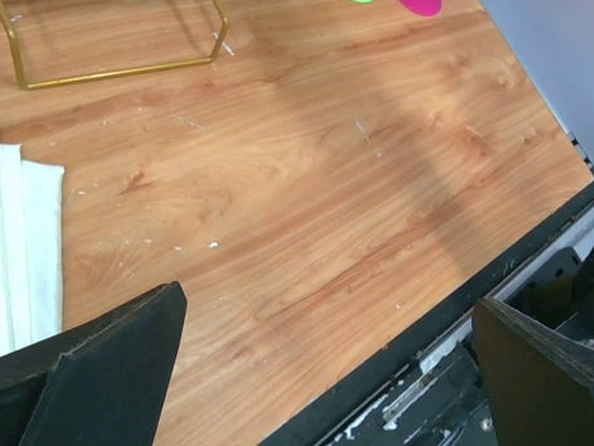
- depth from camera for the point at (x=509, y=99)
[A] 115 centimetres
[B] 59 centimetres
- B
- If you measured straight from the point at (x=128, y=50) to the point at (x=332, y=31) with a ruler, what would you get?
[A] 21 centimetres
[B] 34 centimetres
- A
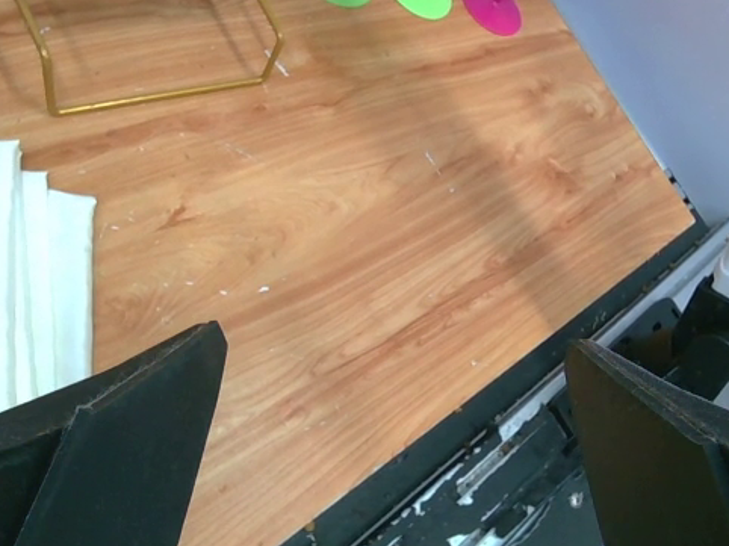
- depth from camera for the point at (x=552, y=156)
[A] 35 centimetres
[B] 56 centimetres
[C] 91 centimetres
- B
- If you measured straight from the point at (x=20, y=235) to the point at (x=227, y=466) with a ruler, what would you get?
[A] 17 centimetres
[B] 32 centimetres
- A
